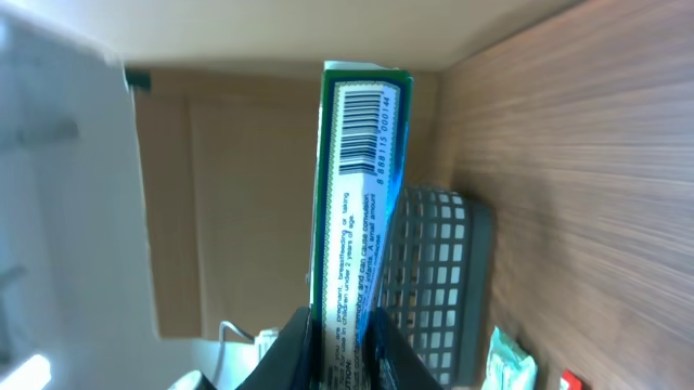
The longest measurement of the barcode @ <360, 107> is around 1.8 cm.
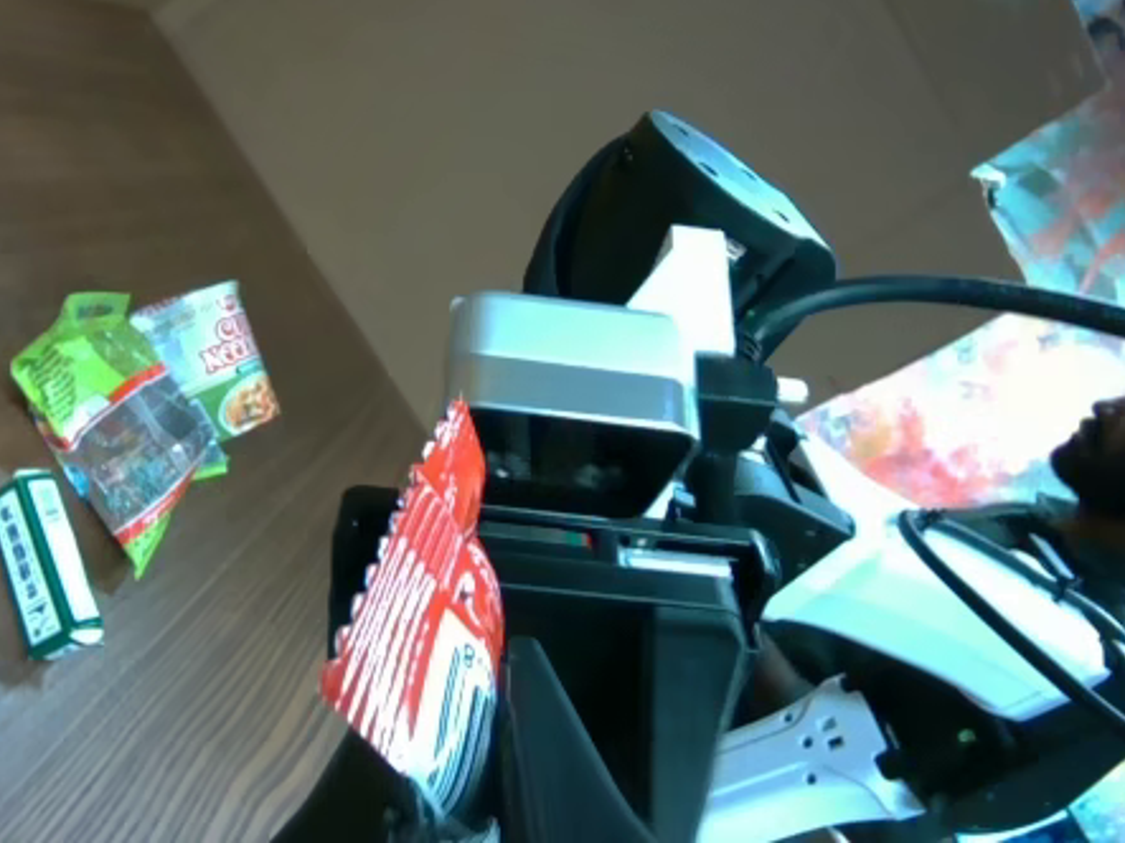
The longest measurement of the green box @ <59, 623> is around 9.8 cm.
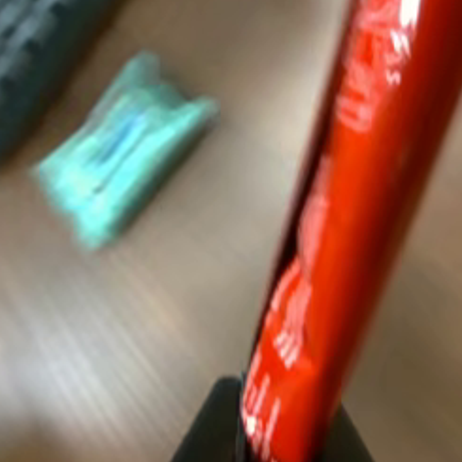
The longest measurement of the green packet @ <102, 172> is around 12.5 cm.
